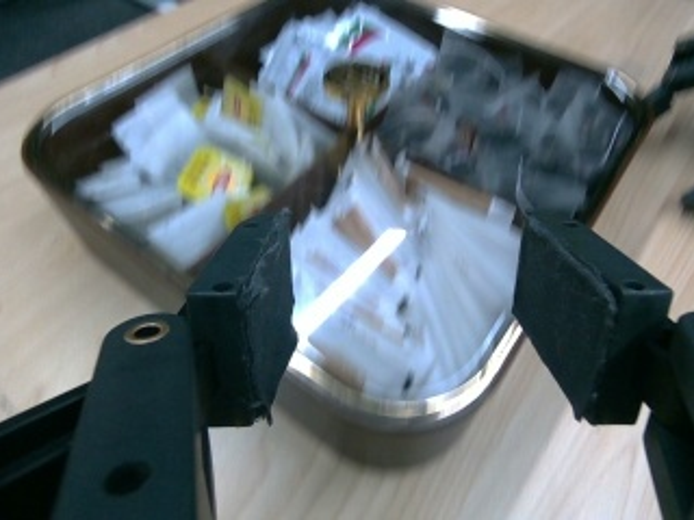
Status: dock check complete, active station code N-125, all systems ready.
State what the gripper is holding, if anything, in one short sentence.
The gripper isn't holding anything, as its dark jaws are open.
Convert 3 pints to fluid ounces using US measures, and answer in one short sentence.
Three US pints equal 48 US fluid ounces.
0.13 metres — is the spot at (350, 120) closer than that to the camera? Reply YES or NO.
NO
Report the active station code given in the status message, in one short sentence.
The active station code is N-125.
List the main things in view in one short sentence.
In view are a dark divided container, white packets, packets with yellow labels, dark grey packets, a light wooden surface and black gripper jaws.
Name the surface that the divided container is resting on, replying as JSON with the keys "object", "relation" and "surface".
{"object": "divided container", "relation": "on", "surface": "light wooden table"}
